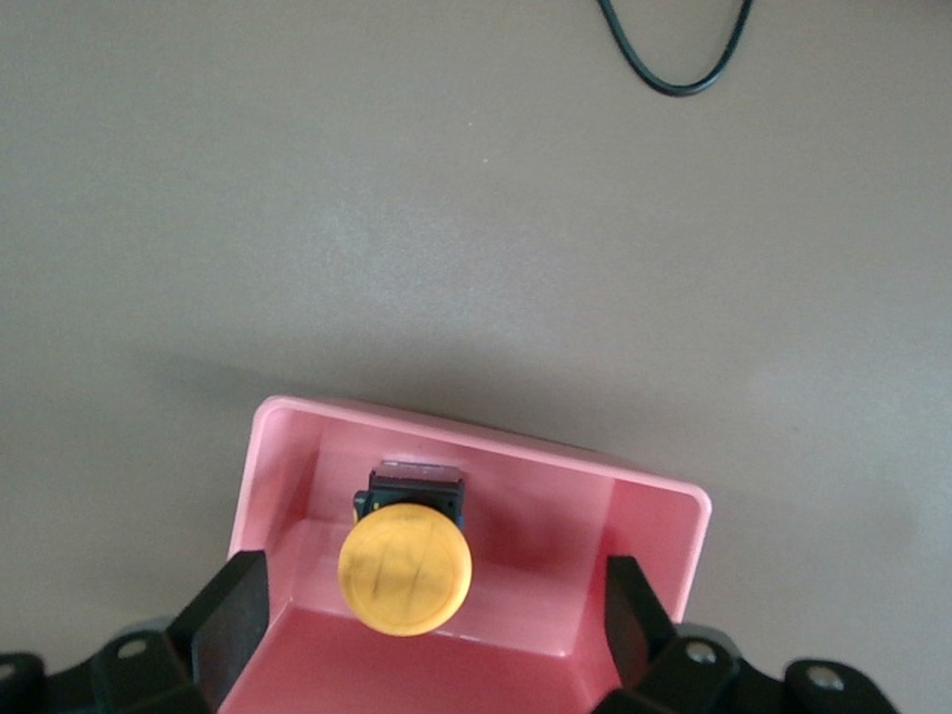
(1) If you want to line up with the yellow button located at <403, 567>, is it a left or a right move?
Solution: Left!
